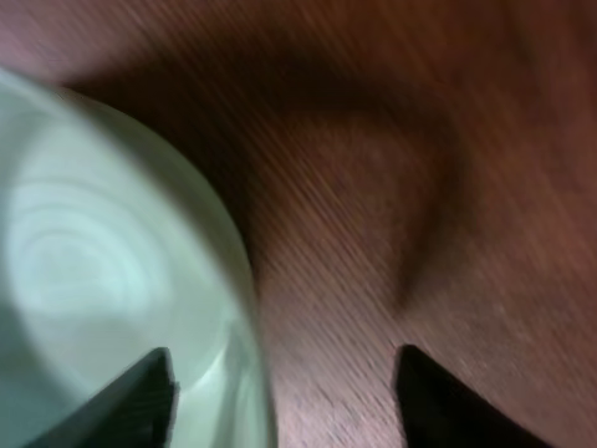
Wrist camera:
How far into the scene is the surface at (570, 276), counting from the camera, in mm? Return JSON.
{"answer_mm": 101}
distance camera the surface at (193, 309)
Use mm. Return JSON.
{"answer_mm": 104}
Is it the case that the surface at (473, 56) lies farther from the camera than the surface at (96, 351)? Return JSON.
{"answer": false}
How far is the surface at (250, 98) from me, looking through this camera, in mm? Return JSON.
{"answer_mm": 93}
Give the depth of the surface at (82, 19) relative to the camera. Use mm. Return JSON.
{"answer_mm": 90}
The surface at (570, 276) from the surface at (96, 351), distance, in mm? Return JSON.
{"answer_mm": 127}
